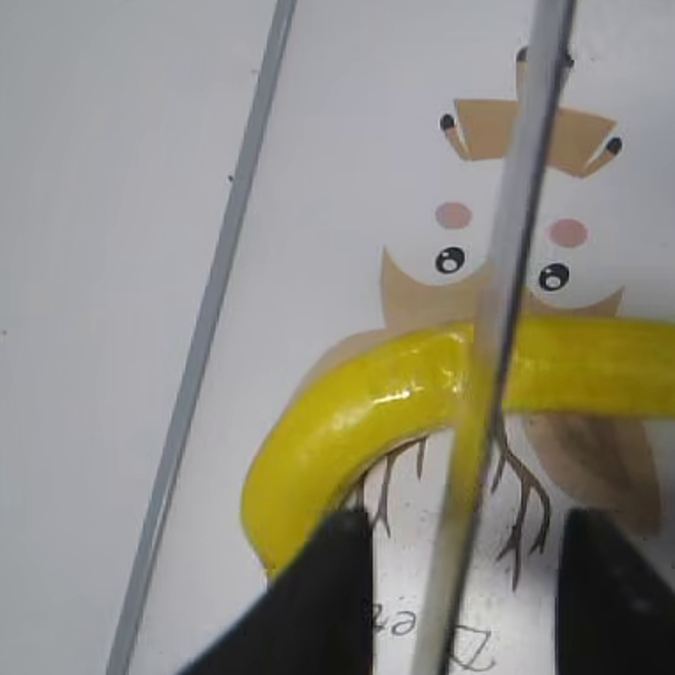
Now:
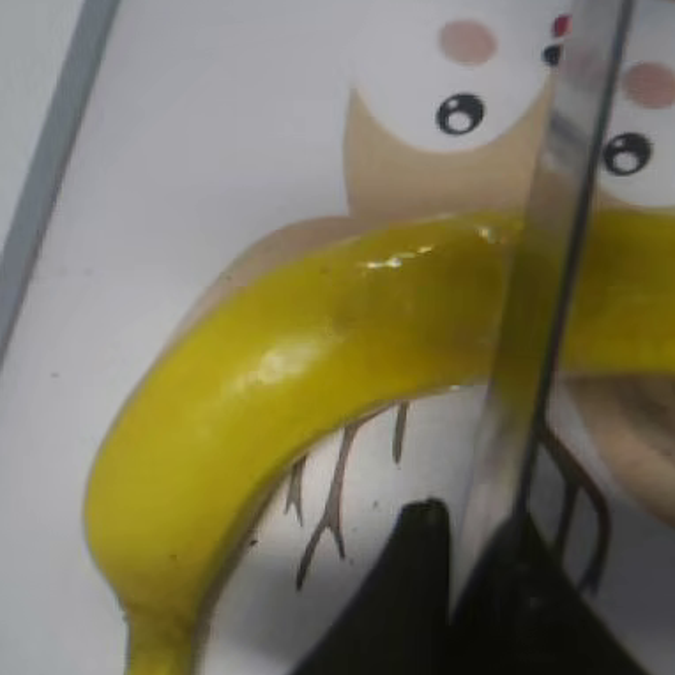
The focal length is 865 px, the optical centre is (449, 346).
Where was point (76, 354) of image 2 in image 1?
[231, 418]
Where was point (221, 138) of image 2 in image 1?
[309, 285]
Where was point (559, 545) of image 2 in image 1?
[519, 522]
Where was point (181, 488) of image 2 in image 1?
[292, 490]
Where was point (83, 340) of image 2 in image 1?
[235, 410]
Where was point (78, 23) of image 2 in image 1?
[225, 223]
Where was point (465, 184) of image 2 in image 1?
[454, 303]
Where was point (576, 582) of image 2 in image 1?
[530, 545]
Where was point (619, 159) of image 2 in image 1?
[549, 281]
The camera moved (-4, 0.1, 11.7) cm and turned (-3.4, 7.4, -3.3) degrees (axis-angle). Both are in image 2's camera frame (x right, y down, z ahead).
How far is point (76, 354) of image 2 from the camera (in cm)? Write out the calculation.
Same point in image 1: (231, 418)
Lens distortion: small
With the camera's turn undone = (231, 418) rotated by (3.4, -7.4, 3.3) degrees = (106, 352)
Disparity in x = 106 - 76 = 30 px
Pixels from centre = 106 - 449 = -343 px
Depth = (focal length * move right - pixels from centre * move ahead) / disparity = (865 * (-4) - (-343) * 11.7) / 30 = (-3460 - (-4013.1)) / 30 = 553.1 / 30 = 18.4 cm
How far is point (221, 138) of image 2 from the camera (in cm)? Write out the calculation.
Same point in image 1: (309, 285)
Lens distortion: small
With the camera's turn undone = (309, 285) rotated by (3.4, -7.4, 3.3) degrees = (195, 219)
Disparity in y = 219 - 138 = 81 px
Pixels from centre = 219 - 346 = -127 px
Depth = (focal length * move down - pixels from centre * move ahead) / disparity = (865 * 0.1 - (-127) * 11.7) / 81 = (86.5 - (-1485.9)) / 81 = 1572.4 / 81 = 19.4 cm
